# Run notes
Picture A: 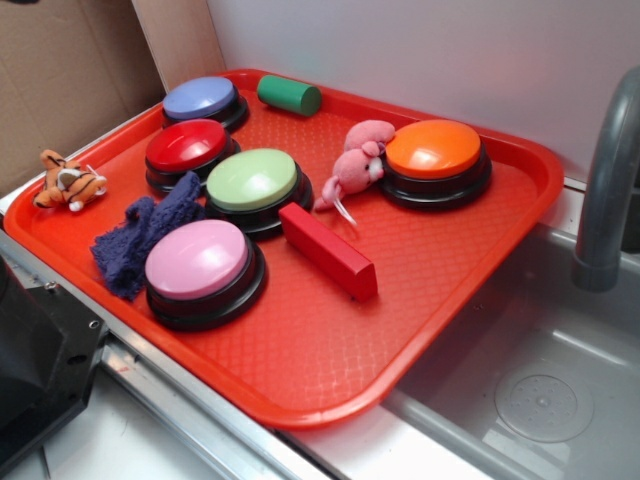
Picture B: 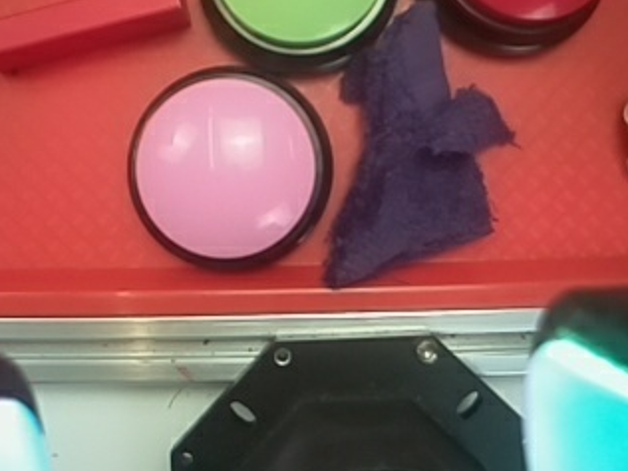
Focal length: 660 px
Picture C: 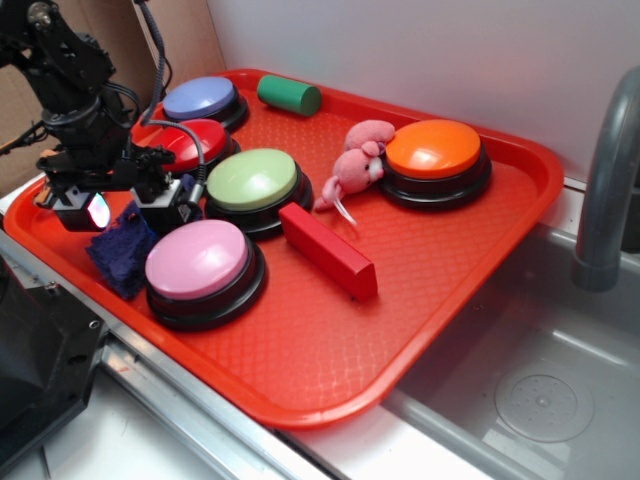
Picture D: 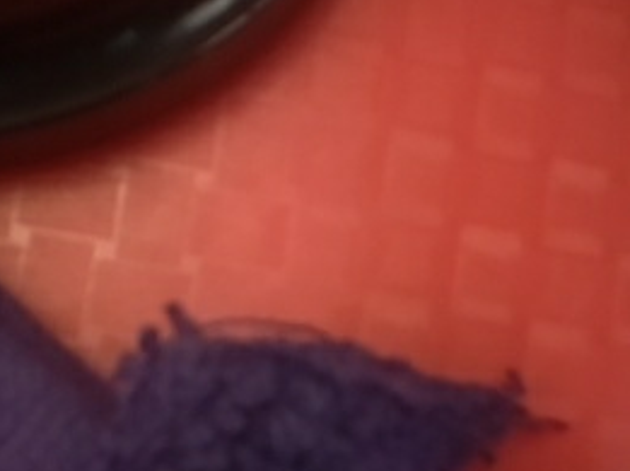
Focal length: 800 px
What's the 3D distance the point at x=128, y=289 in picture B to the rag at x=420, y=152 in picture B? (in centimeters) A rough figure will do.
~13 centimetres

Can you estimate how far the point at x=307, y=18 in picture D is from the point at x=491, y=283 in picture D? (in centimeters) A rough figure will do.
Close to 3 centimetres.

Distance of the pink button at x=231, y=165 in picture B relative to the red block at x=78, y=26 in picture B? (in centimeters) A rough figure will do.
It comes to 8 centimetres.

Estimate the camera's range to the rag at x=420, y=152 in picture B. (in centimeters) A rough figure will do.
That's 26 centimetres.

